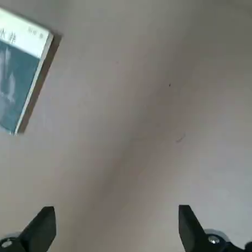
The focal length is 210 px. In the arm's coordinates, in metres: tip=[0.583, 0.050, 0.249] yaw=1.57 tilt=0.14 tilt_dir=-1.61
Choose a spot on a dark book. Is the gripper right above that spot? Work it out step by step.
Dark book: pixel (0, 76)
Where the gripper would land: (144, 147)
Offset right in the picture ≈ -0.282 m
Offset up in the picture ≈ 0.137 m
Picture right, in the arm's axes = (cos(yaw), sin(yaw)) = (cos(1.57), sin(1.57)) = (0.001, 1.000)
Picture up, in the arm's axes = (-sin(yaw), cos(yaw)) = (-1.000, 0.001)
Move = offset right × picture right + offset up × picture up = -0.282 × (0.001, 1.000) + 0.137 × (-1.000, 0.001) = (-0.137, -0.282) m
Target = tip + move = (0.583, 0.050) + (-0.137, -0.282) = (0.446, -0.232) m
Distance to move = √((-0.137)² + (-0.282)²) = 0.314 m
Lined up (within 0.02 m)? 0.314 ≥ 0.02, so no
